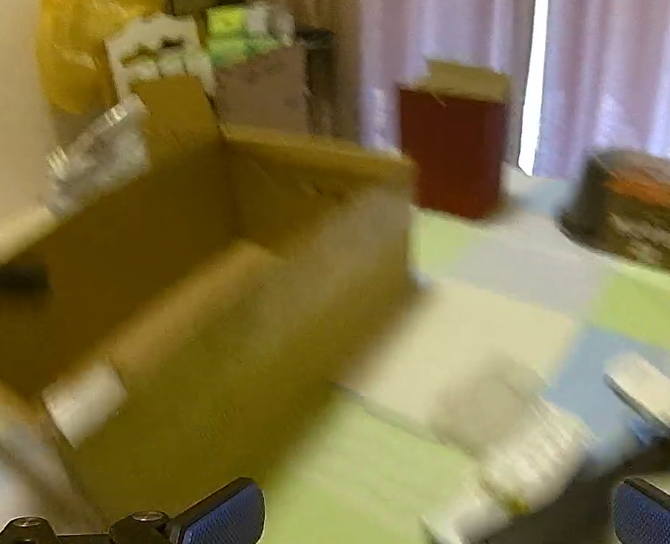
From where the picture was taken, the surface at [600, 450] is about 326 mm away.
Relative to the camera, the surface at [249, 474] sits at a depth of 342 mm.
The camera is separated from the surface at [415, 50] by 1594 mm.
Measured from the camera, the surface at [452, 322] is 459 mm away.
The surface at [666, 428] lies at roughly 284 mm from the camera.
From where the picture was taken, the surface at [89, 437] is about 219 mm away.
